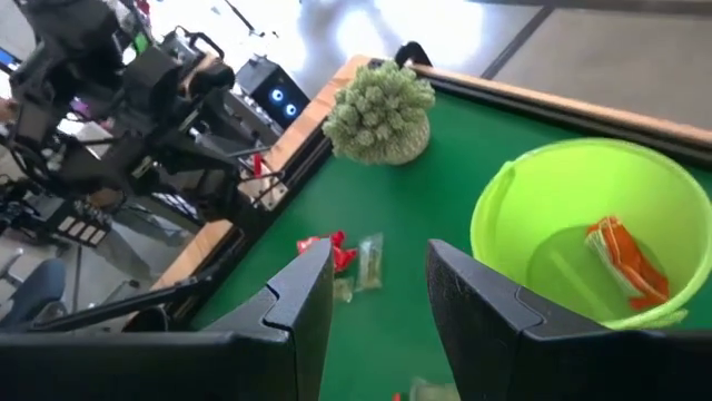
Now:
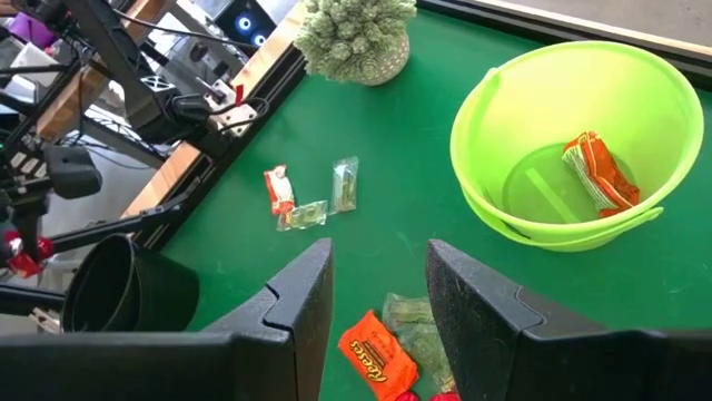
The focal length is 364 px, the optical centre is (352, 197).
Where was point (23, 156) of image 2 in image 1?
[72, 220]
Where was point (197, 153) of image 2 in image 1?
[230, 225]
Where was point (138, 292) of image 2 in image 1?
hidden
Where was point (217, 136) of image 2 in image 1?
[249, 209]
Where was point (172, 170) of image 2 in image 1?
[206, 241]
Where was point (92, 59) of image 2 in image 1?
[142, 132]
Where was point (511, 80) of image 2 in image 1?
[527, 172]
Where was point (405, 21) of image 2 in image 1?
[425, 110]
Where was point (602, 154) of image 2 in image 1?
[624, 240]
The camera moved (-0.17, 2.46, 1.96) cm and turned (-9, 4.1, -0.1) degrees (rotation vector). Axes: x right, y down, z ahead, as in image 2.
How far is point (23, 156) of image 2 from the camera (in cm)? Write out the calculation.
Match in image 1: (72, 220)
Lens distortion: small
With the camera's turn undone = (72, 220) rotated by (9, -4.1, 0.1) degrees = (27, 162)
Parallax in y = 162 - 156 = 6 px, too small to triangulate
Depth by eye ≈ 141.4 cm
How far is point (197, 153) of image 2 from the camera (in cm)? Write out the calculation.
Match in image 1: (230, 225)
Lens distortion: small
With the camera's turn undone = (230, 225) rotated by (9, -4.1, 0.1) degrees = (200, 167)
Parallax in y = 167 - 153 = 14 px
Pixels from centre = 167 - 197 = -30 px
Depth = (focal length * move down - pixels from centre * move ahead) / parallax = (364 * 2.46 - (-30) * 1.96) / 14 = (895.44 - (-58.8)) / 14 = 954.24 / 14 = 68.2 cm
